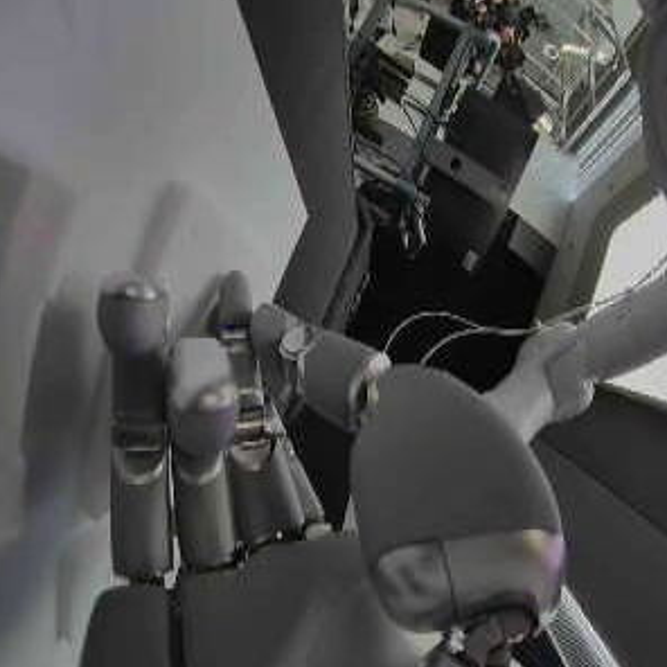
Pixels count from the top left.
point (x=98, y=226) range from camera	67 millimetres.
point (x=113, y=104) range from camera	57 millimetres.
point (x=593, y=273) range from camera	2030 millimetres.
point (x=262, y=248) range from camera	191 millimetres.
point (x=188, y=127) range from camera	86 millimetres.
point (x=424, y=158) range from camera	1038 millimetres.
